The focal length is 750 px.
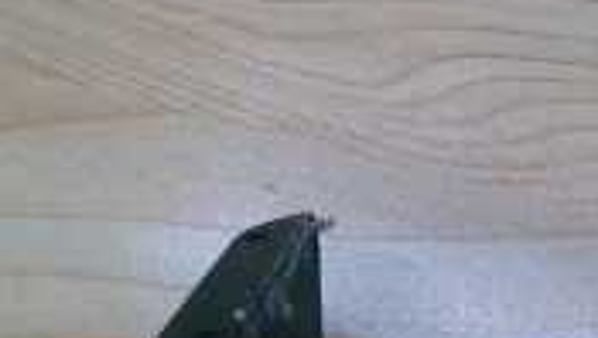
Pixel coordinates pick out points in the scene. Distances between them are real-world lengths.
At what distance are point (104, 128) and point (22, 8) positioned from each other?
0.037 metres

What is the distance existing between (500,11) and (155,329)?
8.4cm

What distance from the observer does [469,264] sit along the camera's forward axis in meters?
0.111

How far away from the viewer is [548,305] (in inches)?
4.12

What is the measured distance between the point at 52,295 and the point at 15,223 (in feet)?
0.052

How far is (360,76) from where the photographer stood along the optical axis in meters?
0.136

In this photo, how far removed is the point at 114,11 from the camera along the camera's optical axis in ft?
0.507

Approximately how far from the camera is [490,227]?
114 millimetres

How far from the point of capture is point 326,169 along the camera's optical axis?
0.412 ft

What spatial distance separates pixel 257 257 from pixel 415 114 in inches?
2.43

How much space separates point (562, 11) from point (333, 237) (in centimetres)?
6.4

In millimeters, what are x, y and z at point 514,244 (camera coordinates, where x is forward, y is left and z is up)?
(112, -33, -11)

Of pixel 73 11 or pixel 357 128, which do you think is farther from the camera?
pixel 73 11

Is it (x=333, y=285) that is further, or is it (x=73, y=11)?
(x=73, y=11)

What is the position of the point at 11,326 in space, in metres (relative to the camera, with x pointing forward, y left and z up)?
(0.118, 0.041, -0.024)

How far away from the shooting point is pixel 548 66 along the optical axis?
13.1 cm

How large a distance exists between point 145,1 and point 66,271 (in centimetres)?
5.8

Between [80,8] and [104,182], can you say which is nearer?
[104,182]

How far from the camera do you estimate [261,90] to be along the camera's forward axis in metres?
0.138

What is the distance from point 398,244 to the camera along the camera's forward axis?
115mm

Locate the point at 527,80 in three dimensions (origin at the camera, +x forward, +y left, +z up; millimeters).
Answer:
(130, -41, 16)
